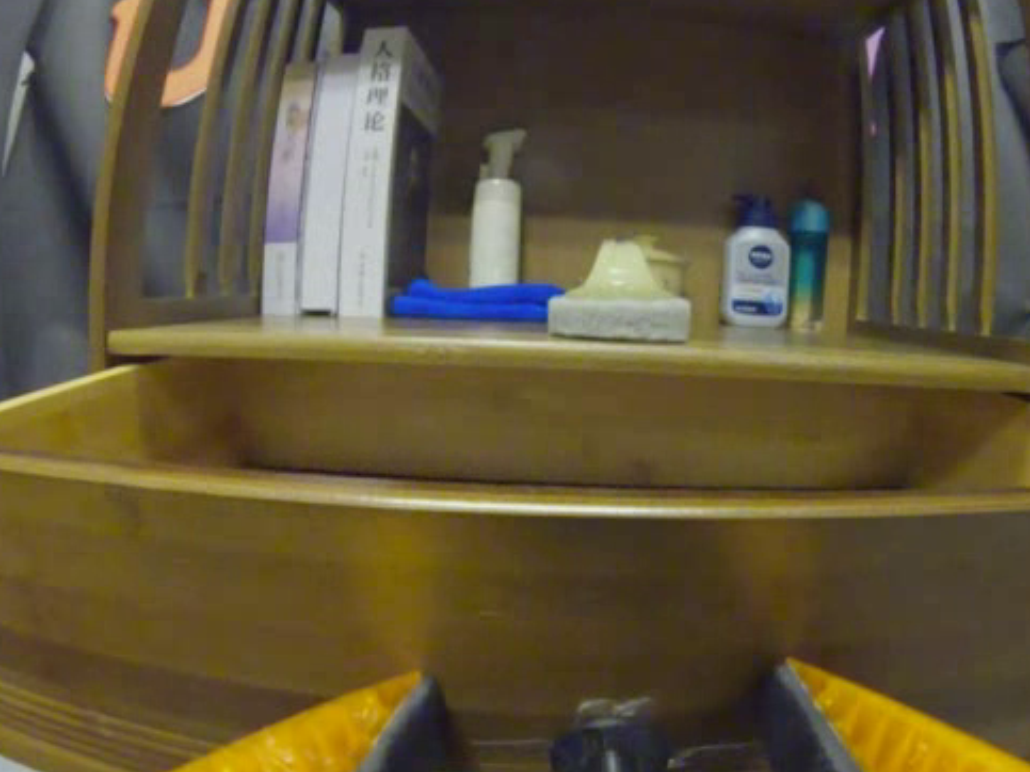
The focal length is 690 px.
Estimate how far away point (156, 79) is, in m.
0.289
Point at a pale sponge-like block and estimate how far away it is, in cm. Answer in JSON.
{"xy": [653, 320], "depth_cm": 33.6}
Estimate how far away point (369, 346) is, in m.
0.308
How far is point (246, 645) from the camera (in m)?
0.136
